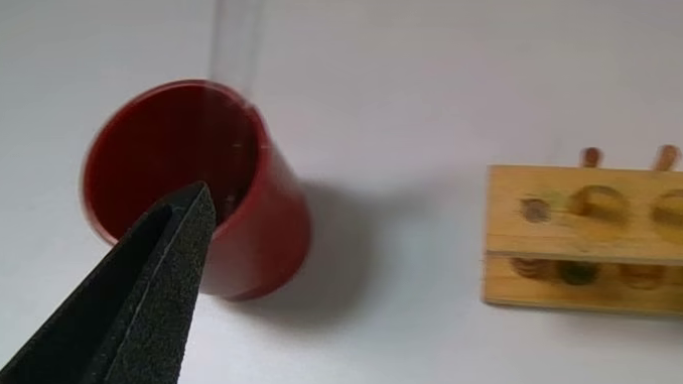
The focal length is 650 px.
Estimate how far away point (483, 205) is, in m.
0.346
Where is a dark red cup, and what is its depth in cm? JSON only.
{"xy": [186, 135], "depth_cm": 31.1}
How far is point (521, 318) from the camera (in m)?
0.322
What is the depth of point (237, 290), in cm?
31.5
